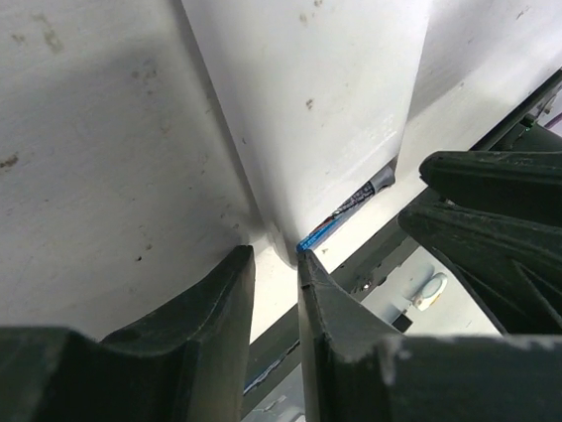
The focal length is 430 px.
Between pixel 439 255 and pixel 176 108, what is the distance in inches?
4.12

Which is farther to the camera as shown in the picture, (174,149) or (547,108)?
(547,108)

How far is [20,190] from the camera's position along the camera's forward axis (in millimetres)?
74

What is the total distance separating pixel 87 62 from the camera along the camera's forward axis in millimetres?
68

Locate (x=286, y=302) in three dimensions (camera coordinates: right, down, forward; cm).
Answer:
(0.3, 4.8, 22.5)

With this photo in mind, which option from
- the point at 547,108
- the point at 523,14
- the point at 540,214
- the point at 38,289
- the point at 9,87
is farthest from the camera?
the point at 547,108

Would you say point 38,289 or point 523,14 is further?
point 523,14

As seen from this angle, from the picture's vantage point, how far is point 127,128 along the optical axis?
8.2cm

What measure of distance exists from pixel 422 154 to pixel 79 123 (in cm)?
20.0

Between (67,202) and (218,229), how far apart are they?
2.08 inches

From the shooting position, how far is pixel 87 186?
8.4cm

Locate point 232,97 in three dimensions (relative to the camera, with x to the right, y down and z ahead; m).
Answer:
(-0.009, -0.021, 0.081)

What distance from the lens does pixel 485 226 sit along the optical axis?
129 mm

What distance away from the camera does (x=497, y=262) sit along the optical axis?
13.5 cm

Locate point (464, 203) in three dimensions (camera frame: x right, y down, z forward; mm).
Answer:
(70, -3, 163)

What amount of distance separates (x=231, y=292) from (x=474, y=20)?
0.148 meters

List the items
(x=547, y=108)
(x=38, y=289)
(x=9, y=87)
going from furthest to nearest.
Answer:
(x=547, y=108) > (x=38, y=289) > (x=9, y=87)

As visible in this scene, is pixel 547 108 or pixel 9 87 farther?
pixel 547 108

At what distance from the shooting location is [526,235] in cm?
12.3

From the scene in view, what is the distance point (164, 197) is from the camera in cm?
10.3

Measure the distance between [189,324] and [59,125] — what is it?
0.137ft

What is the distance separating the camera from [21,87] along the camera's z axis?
64 mm
